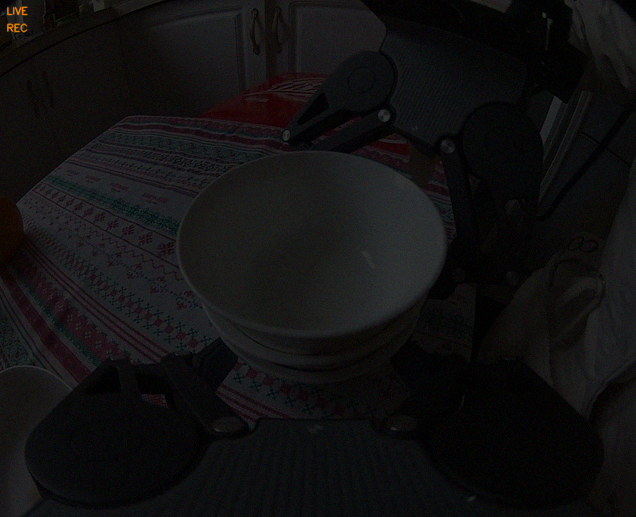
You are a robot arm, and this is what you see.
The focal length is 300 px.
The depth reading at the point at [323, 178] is 6.1 inches.
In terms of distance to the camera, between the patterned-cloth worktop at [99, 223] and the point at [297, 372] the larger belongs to the patterned-cloth worktop at [99, 223].
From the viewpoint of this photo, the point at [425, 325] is 7.6 inches away.
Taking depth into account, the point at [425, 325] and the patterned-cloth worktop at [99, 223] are 12.5 inches apart.
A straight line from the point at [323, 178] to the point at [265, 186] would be 1.3 inches long.
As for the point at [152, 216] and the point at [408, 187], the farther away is the point at [152, 216].
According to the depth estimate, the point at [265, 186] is 6.0 inches from the camera.
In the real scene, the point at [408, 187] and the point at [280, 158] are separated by 2.7 inches, point to point.
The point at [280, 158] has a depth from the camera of 5.9 inches.
